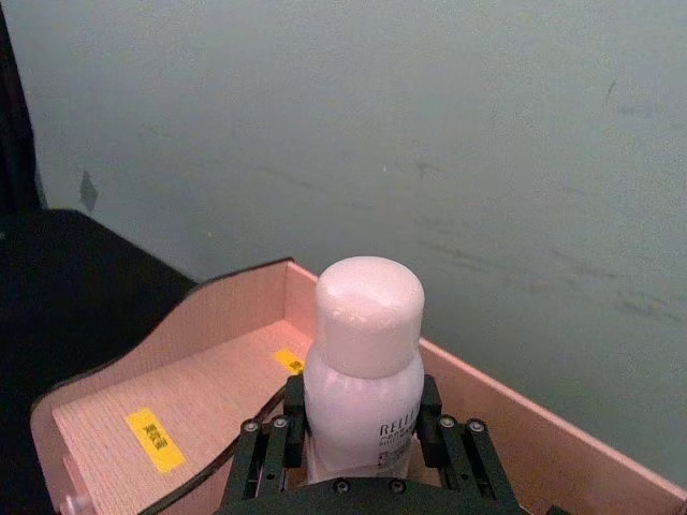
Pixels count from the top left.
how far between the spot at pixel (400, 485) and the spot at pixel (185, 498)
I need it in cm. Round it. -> roughly 14 centimeters
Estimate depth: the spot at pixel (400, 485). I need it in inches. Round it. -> roughly 4 inches
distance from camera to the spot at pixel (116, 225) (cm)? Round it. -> roughly 69 centimeters
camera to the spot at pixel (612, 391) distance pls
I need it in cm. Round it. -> roughly 28 centimeters
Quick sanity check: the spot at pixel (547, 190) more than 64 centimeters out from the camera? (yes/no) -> no
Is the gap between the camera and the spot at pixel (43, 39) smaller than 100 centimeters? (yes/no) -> yes
